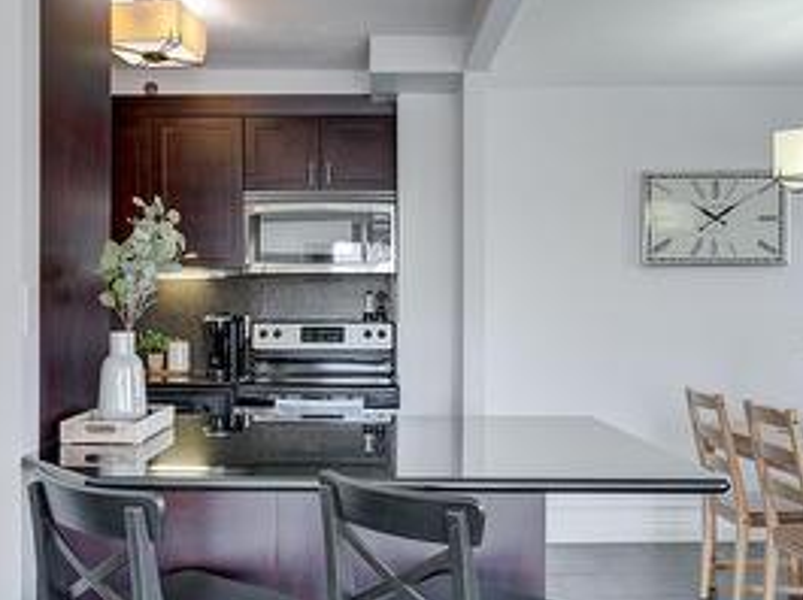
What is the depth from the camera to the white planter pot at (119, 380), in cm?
215.0
